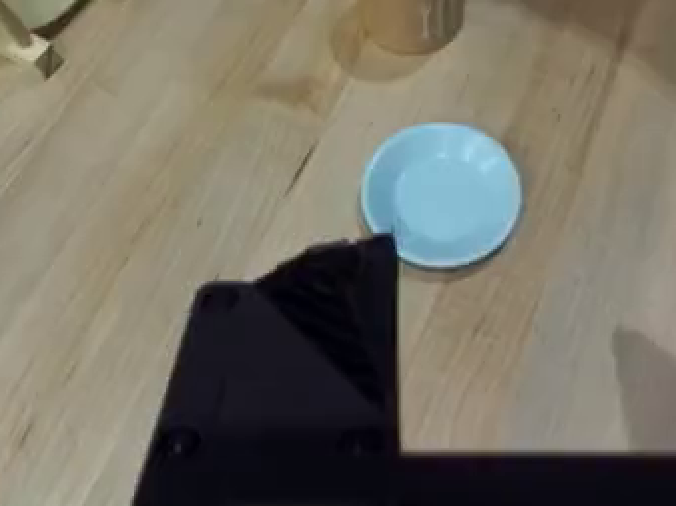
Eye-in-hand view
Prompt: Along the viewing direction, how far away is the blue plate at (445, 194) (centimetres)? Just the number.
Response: 36.3

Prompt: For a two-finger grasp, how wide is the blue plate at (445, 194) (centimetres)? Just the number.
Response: 7.9

